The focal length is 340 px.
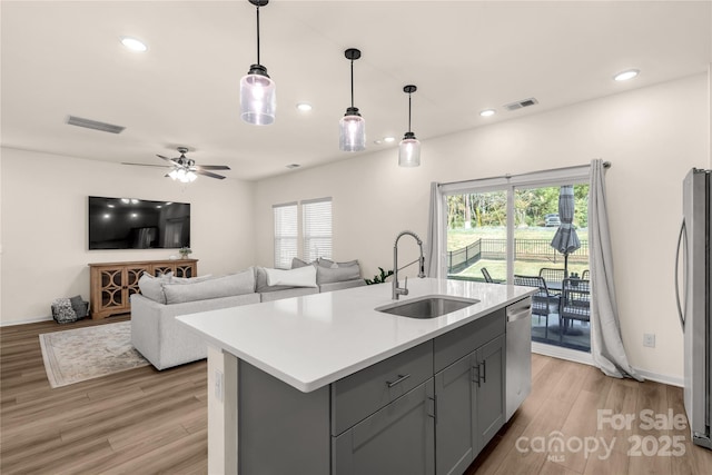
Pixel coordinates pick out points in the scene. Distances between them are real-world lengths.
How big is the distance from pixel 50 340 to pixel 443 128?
5628mm

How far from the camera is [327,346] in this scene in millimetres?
1275

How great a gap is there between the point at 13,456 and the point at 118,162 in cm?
526

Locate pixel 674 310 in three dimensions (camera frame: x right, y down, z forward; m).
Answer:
(2.81, 0.65, 2.97)

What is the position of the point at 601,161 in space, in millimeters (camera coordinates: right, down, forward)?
(2348, -724, 3232)

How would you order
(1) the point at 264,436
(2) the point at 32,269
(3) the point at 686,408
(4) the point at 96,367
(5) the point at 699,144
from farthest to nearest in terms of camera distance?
(2) the point at 32,269 > (4) the point at 96,367 > (5) the point at 699,144 > (3) the point at 686,408 > (1) the point at 264,436

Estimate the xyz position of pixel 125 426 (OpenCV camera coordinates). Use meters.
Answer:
(-1.60, 1.31, 2.34)

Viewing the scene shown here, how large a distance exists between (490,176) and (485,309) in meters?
2.69

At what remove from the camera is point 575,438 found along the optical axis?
7.22ft

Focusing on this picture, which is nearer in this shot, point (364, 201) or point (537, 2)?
point (537, 2)

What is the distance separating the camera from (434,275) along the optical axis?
14.7 ft

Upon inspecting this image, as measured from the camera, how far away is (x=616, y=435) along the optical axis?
225 cm

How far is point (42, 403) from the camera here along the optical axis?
8.71 ft

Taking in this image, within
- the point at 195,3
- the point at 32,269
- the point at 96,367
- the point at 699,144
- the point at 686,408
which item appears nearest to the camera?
the point at 195,3

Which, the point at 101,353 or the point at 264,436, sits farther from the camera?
the point at 101,353

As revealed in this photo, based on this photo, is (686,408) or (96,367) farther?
(96,367)

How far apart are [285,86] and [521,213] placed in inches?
116

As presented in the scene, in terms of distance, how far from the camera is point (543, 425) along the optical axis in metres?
2.34

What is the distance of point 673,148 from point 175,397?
4.75 m

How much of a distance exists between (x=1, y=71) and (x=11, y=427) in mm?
2745

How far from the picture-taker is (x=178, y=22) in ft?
7.11

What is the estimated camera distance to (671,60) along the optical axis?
2.65 metres

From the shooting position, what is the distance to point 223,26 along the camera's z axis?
220 centimetres
